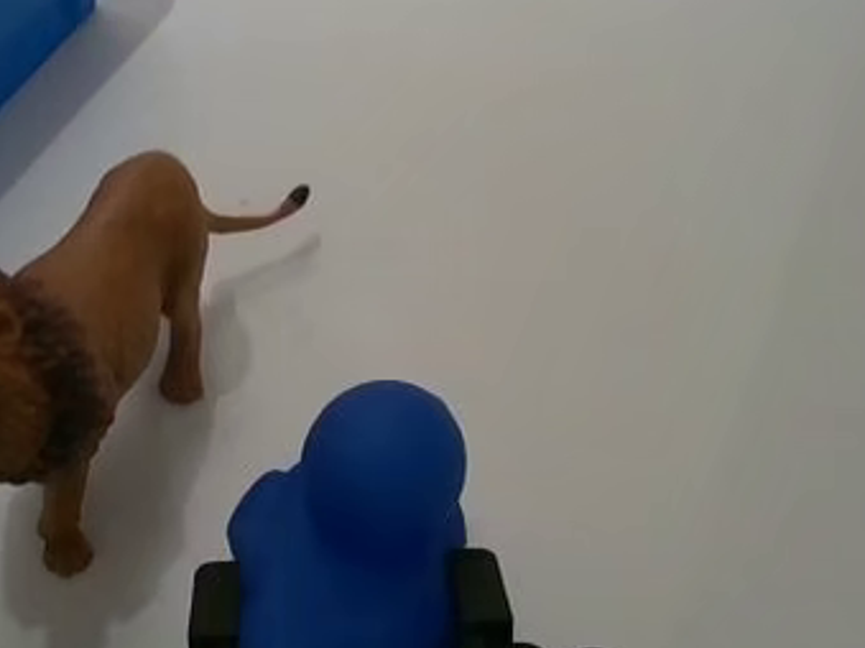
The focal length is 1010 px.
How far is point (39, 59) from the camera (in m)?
0.281
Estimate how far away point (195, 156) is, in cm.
26.1
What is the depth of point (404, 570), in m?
0.161
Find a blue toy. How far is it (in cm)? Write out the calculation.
Pixel: (340, 542)
Endpoints: (230, 548), (447, 555)
Size in the image = √((447 - 230)² + (555 - 548)²) = 217 px
Physical size ≈ 3.6 cm
Depth = focal length × physical size / size in the image = 1010 × 3.6 / 217 = 16.8 cm
